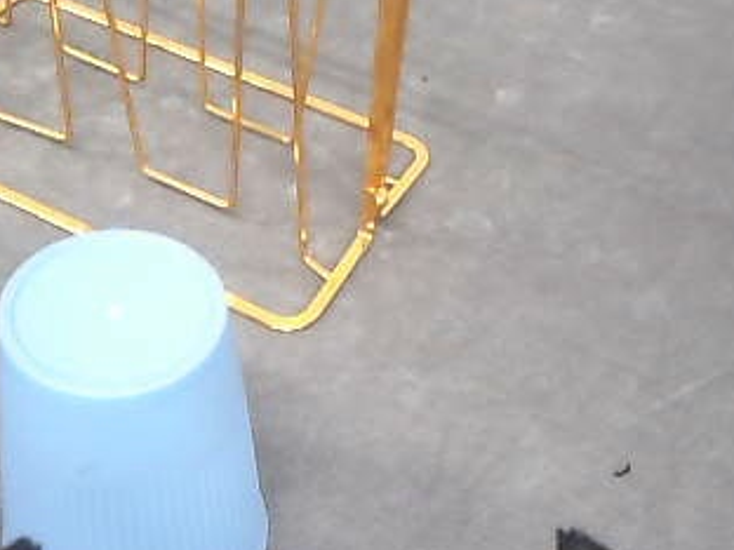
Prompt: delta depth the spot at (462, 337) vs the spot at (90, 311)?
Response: 14.8 cm.

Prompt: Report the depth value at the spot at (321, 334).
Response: 39.9 cm.

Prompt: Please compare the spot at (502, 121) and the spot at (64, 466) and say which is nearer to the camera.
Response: The spot at (64, 466).

